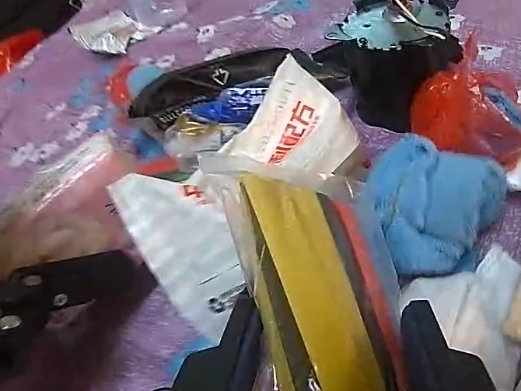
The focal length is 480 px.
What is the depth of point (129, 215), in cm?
16.2
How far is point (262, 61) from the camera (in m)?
0.272
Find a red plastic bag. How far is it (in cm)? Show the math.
Location: (466, 110)
Opposite edges: (434, 74), (518, 154)
Apparent size = sqrt((518 - 434)^2 + (154 - 74)^2) = 116 px
Actual size ≈ 5.2 cm
Distance = focal length * actual size / apparent size = 480 * 5.2 / 116 = 21.5 cm
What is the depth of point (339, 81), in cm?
28.9
